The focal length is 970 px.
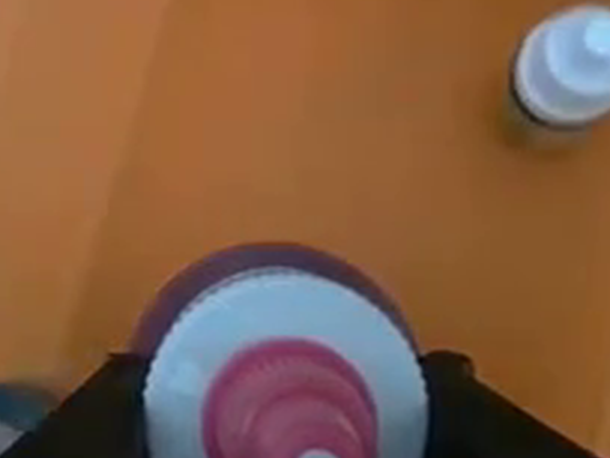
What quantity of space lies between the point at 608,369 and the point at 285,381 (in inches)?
5.03

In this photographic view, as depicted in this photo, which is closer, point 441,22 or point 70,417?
point 70,417

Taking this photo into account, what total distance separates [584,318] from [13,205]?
121 millimetres

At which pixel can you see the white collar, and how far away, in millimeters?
(186, 384), 90 millimeters

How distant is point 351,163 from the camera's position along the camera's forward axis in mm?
205

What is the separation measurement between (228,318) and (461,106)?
12.5 centimetres

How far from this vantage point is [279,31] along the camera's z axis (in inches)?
8.20

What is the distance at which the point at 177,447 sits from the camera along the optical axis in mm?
90

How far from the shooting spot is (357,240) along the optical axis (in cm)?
20.4

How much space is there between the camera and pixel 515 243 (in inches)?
7.99

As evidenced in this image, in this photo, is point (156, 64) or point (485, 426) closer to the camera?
point (485, 426)

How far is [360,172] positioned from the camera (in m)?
0.205

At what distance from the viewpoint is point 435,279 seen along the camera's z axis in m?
0.202

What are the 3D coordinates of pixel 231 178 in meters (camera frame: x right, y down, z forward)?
(-0.016, -0.011, 0.205)

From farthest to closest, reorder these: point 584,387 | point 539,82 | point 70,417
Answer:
1. point 584,387
2. point 539,82
3. point 70,417

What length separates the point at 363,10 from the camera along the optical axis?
208 millimetres

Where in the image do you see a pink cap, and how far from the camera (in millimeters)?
(282, 423), 88 millimeters

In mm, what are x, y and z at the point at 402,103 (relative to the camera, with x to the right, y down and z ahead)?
(19, -26, 206)
